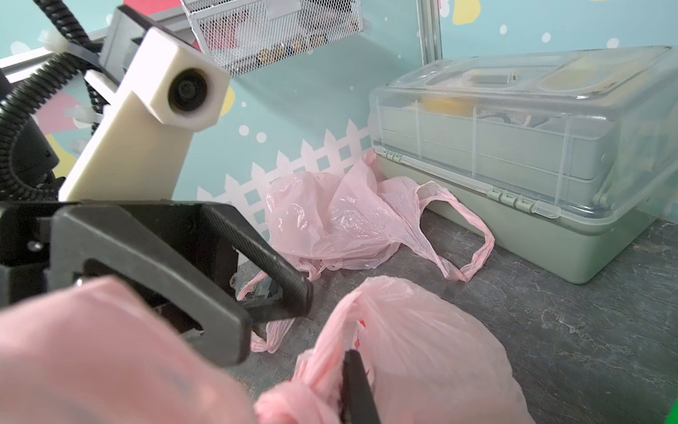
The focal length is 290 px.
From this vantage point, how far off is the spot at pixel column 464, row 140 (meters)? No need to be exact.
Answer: 0.42
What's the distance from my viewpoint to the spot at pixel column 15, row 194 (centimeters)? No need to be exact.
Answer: 14
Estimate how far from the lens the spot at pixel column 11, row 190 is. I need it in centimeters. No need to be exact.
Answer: 14
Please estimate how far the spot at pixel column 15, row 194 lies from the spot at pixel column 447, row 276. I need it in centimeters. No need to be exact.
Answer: 44
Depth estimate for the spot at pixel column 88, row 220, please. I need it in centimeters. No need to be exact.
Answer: 11
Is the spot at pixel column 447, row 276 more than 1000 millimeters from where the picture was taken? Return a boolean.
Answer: false
